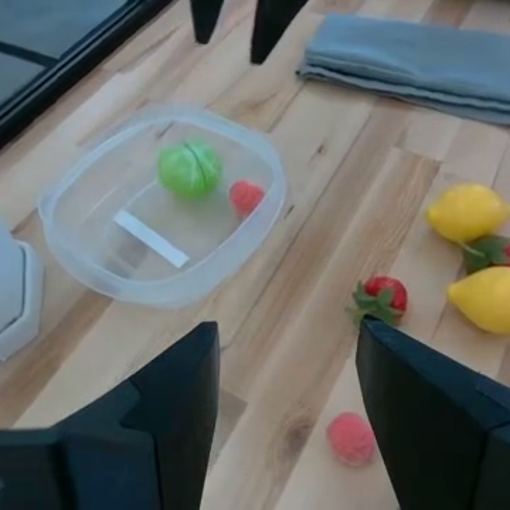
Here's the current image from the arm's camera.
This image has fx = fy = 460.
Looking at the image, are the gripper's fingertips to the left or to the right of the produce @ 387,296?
Left.
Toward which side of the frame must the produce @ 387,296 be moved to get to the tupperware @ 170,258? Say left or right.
Left.
